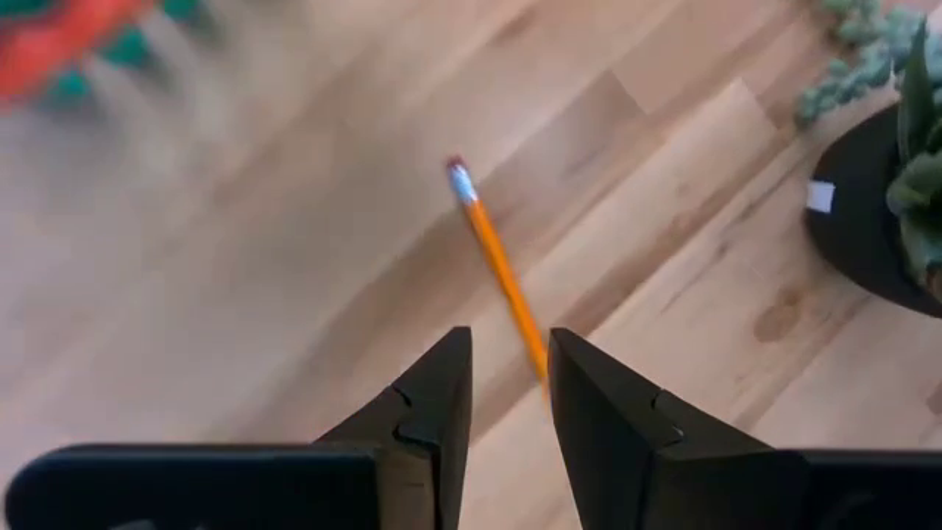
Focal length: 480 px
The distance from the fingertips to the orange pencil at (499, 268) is 0.11 m.
